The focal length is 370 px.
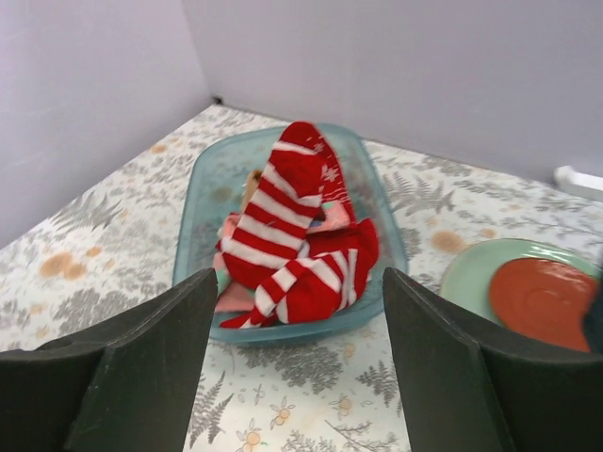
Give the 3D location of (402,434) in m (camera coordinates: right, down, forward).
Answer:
(0.093, 0.189, 0.338)

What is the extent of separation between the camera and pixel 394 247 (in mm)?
401

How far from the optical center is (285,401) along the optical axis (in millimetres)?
371

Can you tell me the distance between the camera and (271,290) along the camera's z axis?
13.96 inches

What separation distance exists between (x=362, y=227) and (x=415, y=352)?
0.364 m

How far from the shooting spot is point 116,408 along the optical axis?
0.071 m

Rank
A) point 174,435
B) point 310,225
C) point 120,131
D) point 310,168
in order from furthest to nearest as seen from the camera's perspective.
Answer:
1. point 120,131
2. point 310,225
3. point 310,168
4. point 174,435

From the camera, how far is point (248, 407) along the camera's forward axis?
37.1 centimetres

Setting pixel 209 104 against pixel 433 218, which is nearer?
pixel 433 218

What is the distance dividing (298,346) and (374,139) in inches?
17.58

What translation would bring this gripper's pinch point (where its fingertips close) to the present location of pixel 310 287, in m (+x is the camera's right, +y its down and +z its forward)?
(0.010, 0.036, 0.205)

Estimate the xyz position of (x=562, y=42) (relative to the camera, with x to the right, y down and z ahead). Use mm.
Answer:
(326, -235, 459)

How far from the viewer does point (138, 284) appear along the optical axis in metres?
0.500

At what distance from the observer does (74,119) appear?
651 mm

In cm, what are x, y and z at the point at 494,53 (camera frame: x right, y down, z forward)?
(26.6, -24.4, 50.5)

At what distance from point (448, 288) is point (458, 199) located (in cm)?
18.3

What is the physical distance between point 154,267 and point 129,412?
0.474 meters

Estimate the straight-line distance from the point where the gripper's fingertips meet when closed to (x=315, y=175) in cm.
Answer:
27.0

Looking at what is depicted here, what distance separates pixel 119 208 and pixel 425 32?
558 mm

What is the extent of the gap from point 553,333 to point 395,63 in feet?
1.470

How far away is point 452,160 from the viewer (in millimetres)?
630

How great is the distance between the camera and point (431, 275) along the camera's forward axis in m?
0.458

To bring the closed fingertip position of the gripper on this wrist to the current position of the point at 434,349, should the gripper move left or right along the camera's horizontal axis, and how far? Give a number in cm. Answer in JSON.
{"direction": "right", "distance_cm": 3.5}

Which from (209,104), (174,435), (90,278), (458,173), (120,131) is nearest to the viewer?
(174,435)

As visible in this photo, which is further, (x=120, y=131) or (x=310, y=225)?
(x=120, y=131)

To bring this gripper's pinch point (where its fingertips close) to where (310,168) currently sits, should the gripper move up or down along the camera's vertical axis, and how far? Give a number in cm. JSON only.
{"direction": "up", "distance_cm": 8.7}

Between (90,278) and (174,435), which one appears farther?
(90,278)
